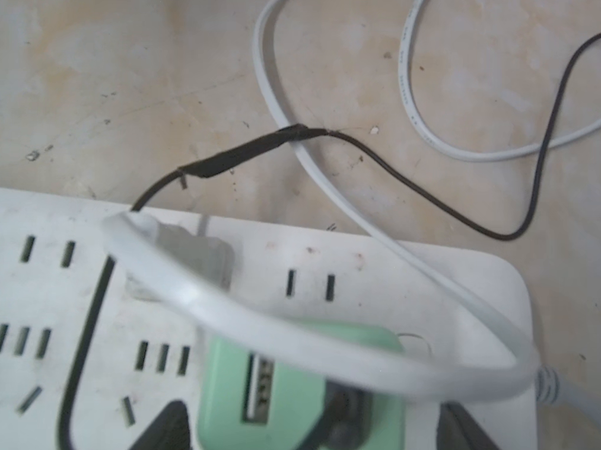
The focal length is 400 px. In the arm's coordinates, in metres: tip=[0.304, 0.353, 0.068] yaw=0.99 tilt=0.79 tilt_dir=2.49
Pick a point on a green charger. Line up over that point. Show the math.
Green charger: pixel (234, 432)
Where the gripper would land: (317, 398)
Gap right in the image ≈ -0.017 m
Gap up in the image ≈ 0.000 m
Image right, in the arm's axes = (cos(yaw), sin(yaw)) = (cos(0.99), sin(0.99)) = (0.549, 0.836)
Image up, in the arm's axes = (-sin(yaw), cos(yaw)) = (-0.836, 0.549)
Move = gap right × image right + gap up × image up = -0.017 × (0.549, 0.836) + 0.000 × (-0.836, 0.549) = (-0.009, -0.014) m
Goal = tip + move = (0.304, 0.353) + (-0.009, -0.014) = (0.295, 0.339) m
Length of the move = √((-0.009)² + (-0.014)²) = 0.017 m
Already lined up (within 0.02 m)? 0.017 < 0.02, so yes
